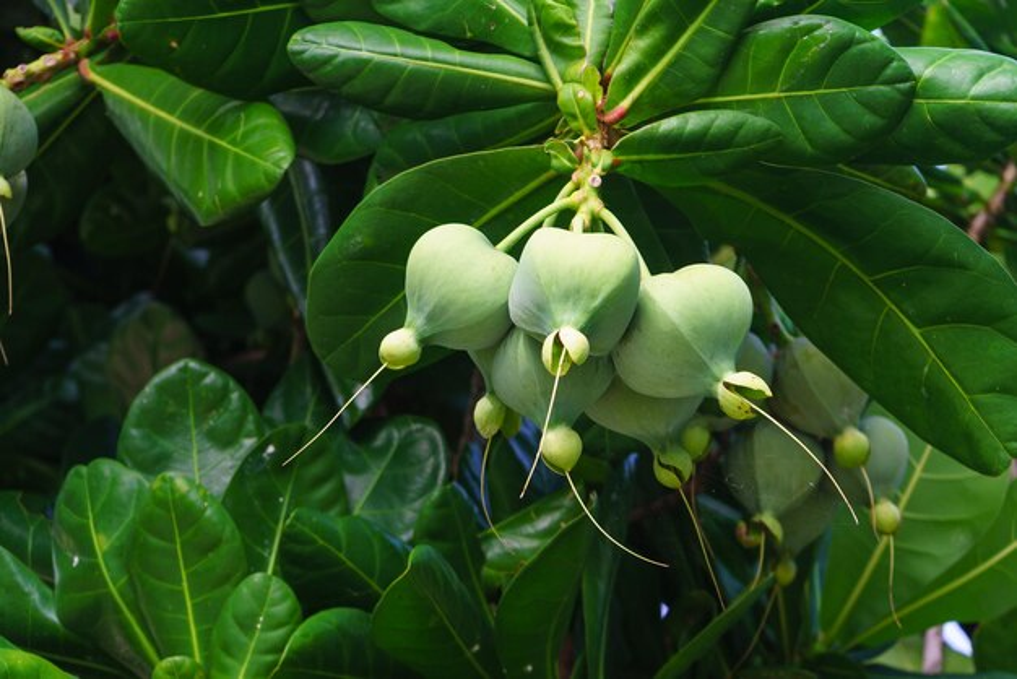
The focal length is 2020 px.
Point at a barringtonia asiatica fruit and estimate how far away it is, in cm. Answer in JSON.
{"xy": [452, 294], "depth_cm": 124.5}
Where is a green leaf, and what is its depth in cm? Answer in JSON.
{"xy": [413, 70], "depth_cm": 142.8}
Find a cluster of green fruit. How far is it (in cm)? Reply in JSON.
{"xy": [580, 337], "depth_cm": 119.8}
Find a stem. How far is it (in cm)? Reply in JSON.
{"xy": [536, 221], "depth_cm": 131.2}
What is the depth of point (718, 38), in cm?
137.5
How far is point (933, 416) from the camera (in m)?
1.44
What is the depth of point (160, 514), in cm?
151.6
